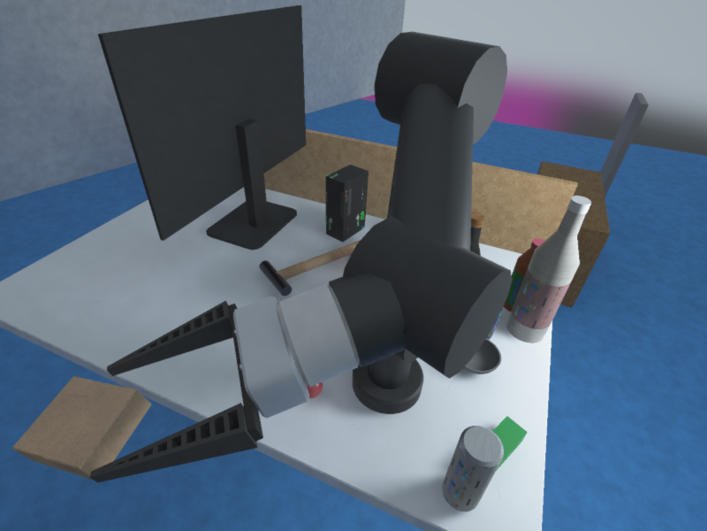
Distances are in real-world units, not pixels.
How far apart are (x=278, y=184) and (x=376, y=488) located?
117.3cm

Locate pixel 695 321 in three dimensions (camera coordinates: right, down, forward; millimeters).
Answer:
(1866, 306, 2190)

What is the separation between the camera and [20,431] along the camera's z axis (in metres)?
1.55

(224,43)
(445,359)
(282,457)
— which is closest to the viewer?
(445,359)

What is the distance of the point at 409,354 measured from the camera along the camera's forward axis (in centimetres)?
57.8

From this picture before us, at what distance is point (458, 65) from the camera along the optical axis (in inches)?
14.42

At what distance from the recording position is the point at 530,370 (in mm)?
751

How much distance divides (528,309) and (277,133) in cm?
77.1

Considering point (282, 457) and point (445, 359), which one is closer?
point (445, 359)

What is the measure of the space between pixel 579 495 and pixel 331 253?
1304mm

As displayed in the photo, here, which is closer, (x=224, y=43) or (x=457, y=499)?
(x=457, y=499)

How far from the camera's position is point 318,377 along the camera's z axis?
0.29 m

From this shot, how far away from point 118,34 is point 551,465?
181.8 cm

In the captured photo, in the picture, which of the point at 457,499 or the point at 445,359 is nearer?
the point at 445,359

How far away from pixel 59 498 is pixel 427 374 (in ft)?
4.70

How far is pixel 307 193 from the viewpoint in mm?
1484

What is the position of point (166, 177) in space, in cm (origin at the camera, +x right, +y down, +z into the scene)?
(-36.4, -17.1, 78.2)

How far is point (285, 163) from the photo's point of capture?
57.09 inches

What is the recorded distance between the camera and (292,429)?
2.097 feet

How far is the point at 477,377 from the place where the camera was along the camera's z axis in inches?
28.88

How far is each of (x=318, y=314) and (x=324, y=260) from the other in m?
0.68

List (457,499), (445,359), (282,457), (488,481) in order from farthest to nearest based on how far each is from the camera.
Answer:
1. (282,457)
2. (457,499)
3. (488,481)
4. (445,359)

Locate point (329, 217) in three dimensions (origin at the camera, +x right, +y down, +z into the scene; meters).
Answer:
(-0.063, -0.125, 1.047)
